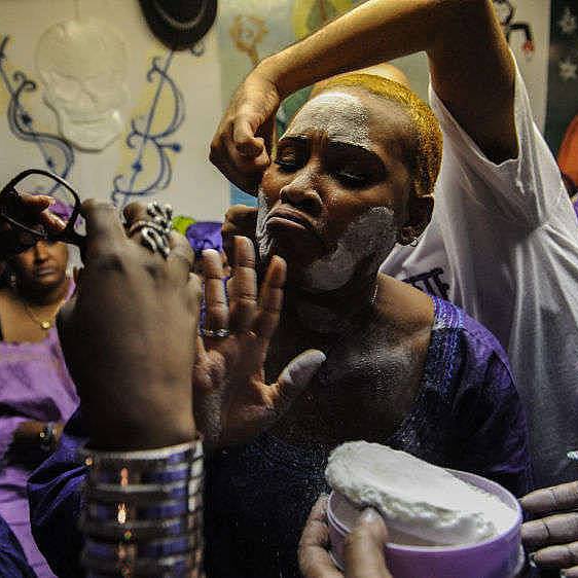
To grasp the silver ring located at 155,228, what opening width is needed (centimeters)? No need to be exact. 3
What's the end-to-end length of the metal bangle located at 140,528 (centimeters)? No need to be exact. 7
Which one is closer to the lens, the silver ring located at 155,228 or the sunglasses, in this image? silver ring
